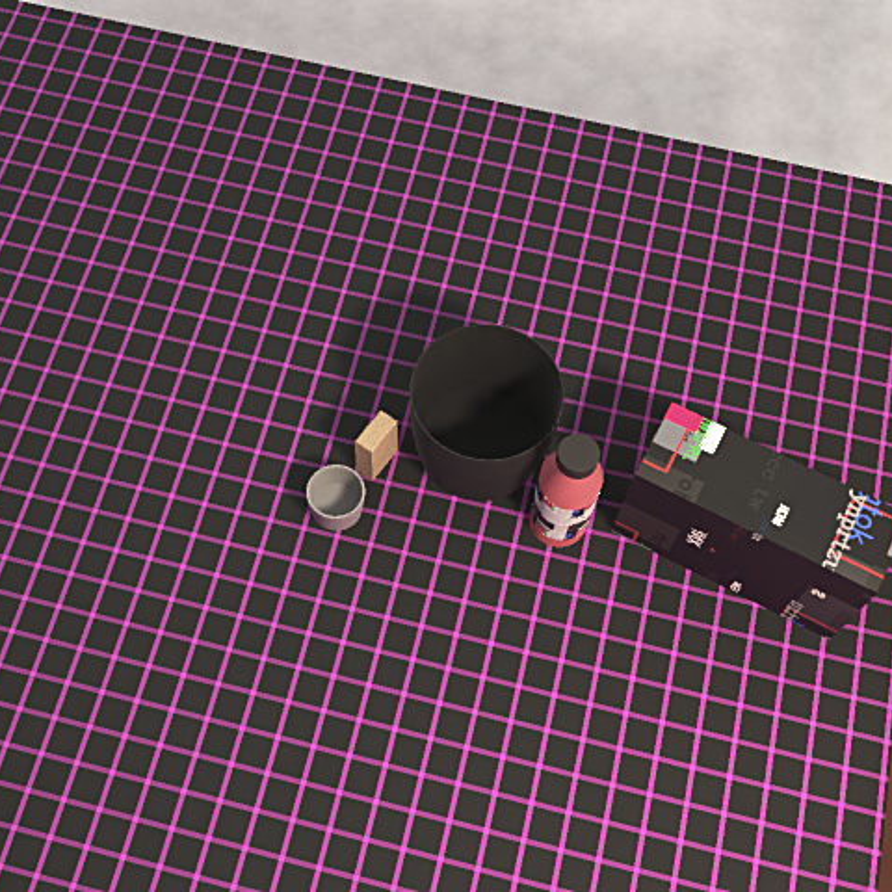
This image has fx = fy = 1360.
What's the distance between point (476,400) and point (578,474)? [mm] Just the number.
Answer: 175
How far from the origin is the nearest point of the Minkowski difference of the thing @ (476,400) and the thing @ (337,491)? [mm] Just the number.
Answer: 49
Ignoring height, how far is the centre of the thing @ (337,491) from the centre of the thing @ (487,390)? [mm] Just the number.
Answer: 126
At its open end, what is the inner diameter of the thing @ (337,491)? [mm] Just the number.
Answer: 42
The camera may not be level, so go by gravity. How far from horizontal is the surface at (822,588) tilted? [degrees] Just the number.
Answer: 90
